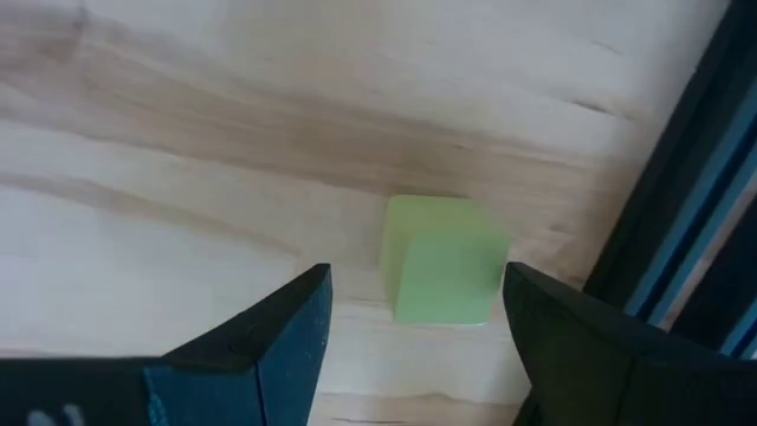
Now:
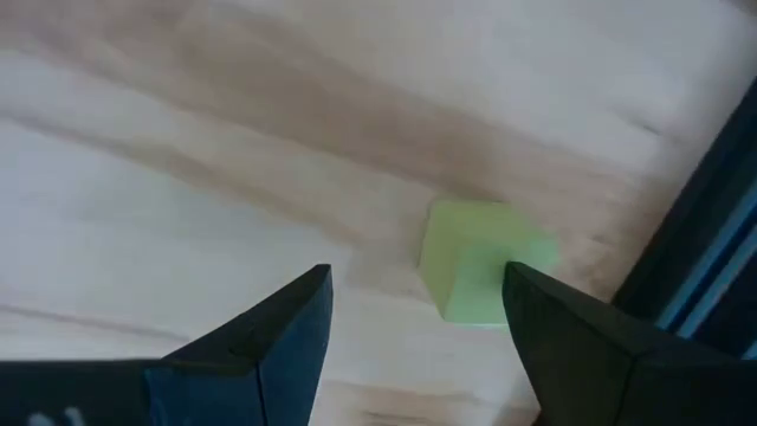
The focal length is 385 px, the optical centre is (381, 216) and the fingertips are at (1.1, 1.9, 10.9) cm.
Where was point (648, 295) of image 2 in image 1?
[616, 281]
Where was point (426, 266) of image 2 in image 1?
[385, 269]
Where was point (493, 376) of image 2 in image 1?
[470, 376]
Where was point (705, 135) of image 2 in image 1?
[660, 108]
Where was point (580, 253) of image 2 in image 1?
[539, 244]
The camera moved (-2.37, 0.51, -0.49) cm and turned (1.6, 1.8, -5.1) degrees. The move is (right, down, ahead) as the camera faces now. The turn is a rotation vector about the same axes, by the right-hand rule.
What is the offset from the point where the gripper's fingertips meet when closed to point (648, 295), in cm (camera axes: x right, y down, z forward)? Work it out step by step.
Match in image 1: (616, 281)
Lens distortion: small
Without the rotation = (616, 281) rotated by (-1.6, -1.8, 5.1) degrees = (594, 311)
Disparity in x = 594 − 648 = -54 px
Pixels from centre = 594 − 381 = 213 px
Depth = (focal length × move right − pixels from centre × move ahead) / disparity = (385 × (-2.37) − 213 × (-0.49)) / (-54) = (-912.45 − (-104.37)) / (-54) = -808.08 / (-54) = 15.0 cm
Right of the camera = (x − centre x) × depth / focal length = (648 − 381) × 15.0 / 385 = 10.4 cm
Down from the camera = (y − centre y) × depth / focal length = (295 − 216) × 15.0 / 385 = 3.1 cm
From the fingertips = (right, down, depth) − fingertips = (10.4, 3.1, 15.0) − (1.1, 1.9, 10.9) = (9.3, 1.2, 4.1) cm
Would the fingertips close on that exact spot? no
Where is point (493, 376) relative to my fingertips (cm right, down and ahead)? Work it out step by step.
Match in image 1: (470, 376)
Lens distortion: small
Without the rotation = (470, 376) rotated by (-1.6, -1.8, 5.1) degrees = (443, 395)
Disparity in x = 443 − 493 = -50 px
Pixels from centre = 443 − 381 = 62 px
Depth = (focal length × move right − pixels from centre × move ahead) / disparity = (385 × (-2.37) − 62 × (-0.49)) / (-50) = (-912.45 − (-30.38)) / (-50) = -882.07 / (-50) = 17.6 cm
Right of the camera = (x − centre x) × depth / focal length = (493 − 381) × 17.6 / 385 = 5.1 cm
Down from the camera = (y − centre y) × depth / focal length = (376 − 216) × 17.6 / 385 = 7.3 cm
From the fingertips = (right, down, depth) − fingertips = (5.1, 7.3, 17.6) − (1.1, 1.9, 10.9) = (4.0, 5.4, 6.7) cm
Would the fingertips close on that exact spot? no
